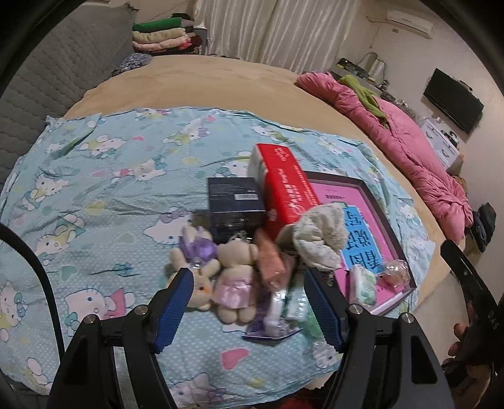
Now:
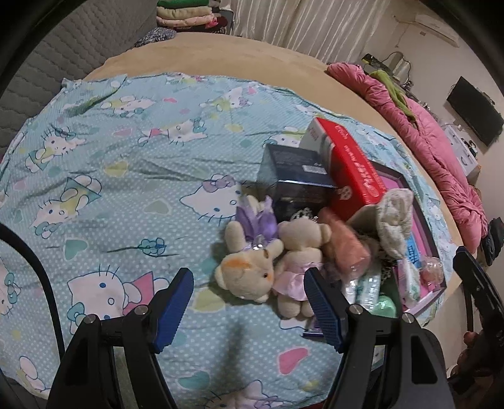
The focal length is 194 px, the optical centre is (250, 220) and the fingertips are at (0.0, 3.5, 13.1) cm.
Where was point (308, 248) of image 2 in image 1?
[239, 265]
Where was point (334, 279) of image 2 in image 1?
[266, 290]
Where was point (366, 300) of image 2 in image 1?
[295, 309]
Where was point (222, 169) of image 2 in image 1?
[177, 201]
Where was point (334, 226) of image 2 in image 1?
[262, 245]
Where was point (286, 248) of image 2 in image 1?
[222, 265]
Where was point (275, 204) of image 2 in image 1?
[215, 229]
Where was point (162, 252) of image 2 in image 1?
[129, 272]
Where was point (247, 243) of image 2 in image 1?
[187, 264]
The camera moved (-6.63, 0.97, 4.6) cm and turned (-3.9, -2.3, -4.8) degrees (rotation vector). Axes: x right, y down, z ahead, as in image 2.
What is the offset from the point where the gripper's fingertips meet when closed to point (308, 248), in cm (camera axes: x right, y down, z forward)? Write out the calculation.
Same point in image 1: (239, 265)
Lens distortion: small
Corrected for the turn = (239, 265) rotated by (3.9, 2.3, 4.8) degrees = (244, 250)
Parallax in x = 244 - 308 = -64 px
Pixels from centre = 244 - 250 = -6 px
Depth = (focal length * move right - pixels from centre * move ahead) / parallax = (194 * (-6.63) - (-6) * 4.6) / (-64) = (-1286.22 - (-27.6)) / (-64) = -1258.62 / (-64) = 19.7 cm
Right of the camera ~ 6.1 cm
Down from the camera ~ 3.0 cm
Offset = (right, down, depth) - fingertips = (6.1, 3.0, 19.7) - (0.0, 3.5, 13.1) = (6.1, -0.5, 6.6) cm
If I closed now, would that point be between the fingertips? no
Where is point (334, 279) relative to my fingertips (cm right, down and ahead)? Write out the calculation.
Same point in image 1: (266, 290)
Lens distortion: too large to triangulate
Depth by eye ~ 17.9 cm
Right of the camera ~ 8.6 cm
Down from the camera ~ 6.1 cm
Offset = (right, down, depth) - fingertips = (8.6, 6.1, 17.9) - (0.0, 3.5, 13.1) = (8.6, 2.6, 4.8) cm
If I closed now, would that point be between the fingertips? no
